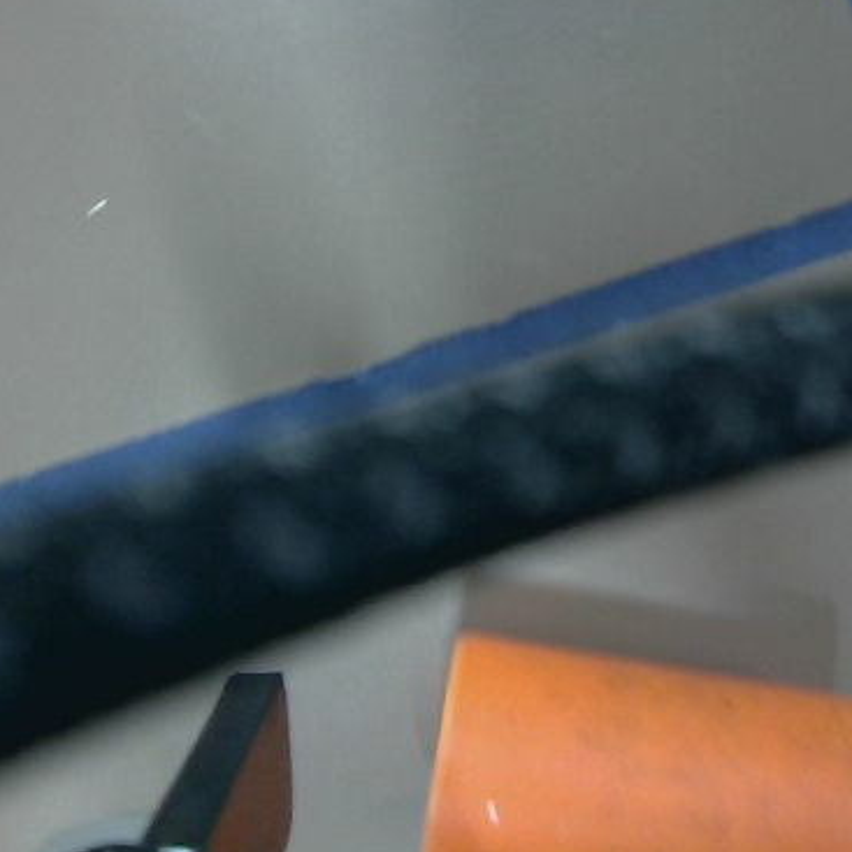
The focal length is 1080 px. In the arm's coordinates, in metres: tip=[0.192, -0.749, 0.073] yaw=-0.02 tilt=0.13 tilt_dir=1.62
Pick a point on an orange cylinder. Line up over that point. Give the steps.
Orange cylinder: pixel (658, 757)
Where the gripper would land: (588, 583)
Error right in the image ~ 0.009 m
Error up in the image ~ -0.021 m
Image right, in the arm's axes = (cos(yaw), sin(yaw)) = (cos(-0.02), sin(-0.02)) = (1.000, -0.020)
Image up, in the arm's axes = (-sin(yaw), cos(yaw)) = (0.020, 1.000)
Move = error right * image right + error up * image up = 0.009 * (1.000, -0.020) + (-0.021) * (0.020, 1.000) = (0.009, -0.021) m
Target = tip + move = (0.192, -0.749) + (0.009, -0.021) = (0.201, -0.770) m
Distance to move = sqrt(0.009**2 + (-0.021)**2) = 0.023 m
Already lined up (within 0.02 m)? 0.023 >= 0.02, so no
